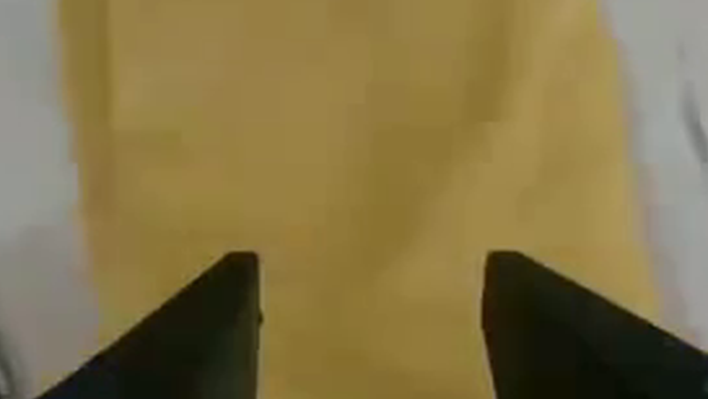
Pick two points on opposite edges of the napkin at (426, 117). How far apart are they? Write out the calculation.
Physical size ≈ 12.3 cm
Endpoints: (79, 166), (620, 90)
Apparent size = √((620 - 79)² + (166 - 90)²) = 546 px
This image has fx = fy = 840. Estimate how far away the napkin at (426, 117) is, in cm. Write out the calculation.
Depth = focal length × physical size / apparent size = 840 × 12.3 / 546 = 18.9 cm
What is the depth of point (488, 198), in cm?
18.6
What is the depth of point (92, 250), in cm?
18.2
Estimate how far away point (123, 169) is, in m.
0.184
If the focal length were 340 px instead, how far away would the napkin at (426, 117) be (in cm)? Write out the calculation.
Depth = focal length × physical size / apparent size = 340 × 12.3 / 546 = 7.7 cm
